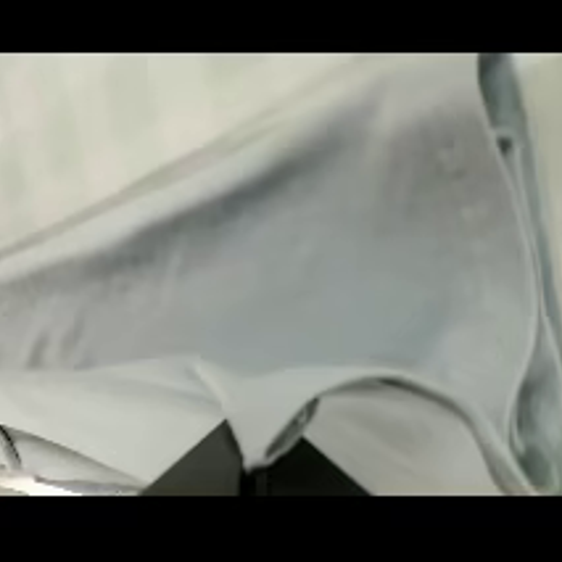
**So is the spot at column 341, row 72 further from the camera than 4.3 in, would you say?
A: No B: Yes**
B

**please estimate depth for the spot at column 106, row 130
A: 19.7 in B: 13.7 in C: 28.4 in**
B

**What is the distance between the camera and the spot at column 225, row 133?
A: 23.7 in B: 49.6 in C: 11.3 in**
C

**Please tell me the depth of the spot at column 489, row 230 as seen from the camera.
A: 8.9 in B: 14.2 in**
A

